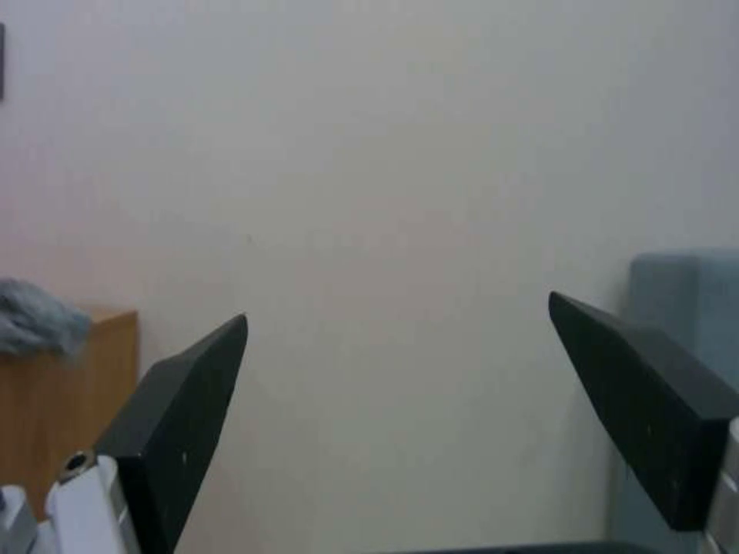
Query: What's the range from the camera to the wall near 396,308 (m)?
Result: approx. 0.645 meters
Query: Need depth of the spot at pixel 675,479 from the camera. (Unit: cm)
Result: approx. 7.5 centimeters
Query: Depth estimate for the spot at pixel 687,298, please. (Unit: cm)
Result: approx. 52.1 centimeters
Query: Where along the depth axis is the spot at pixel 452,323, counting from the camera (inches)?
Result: approx. 25.7 inches
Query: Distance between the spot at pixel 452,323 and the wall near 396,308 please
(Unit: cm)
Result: approx. 9.9 centimeters
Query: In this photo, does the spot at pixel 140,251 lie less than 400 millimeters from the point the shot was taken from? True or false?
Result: false
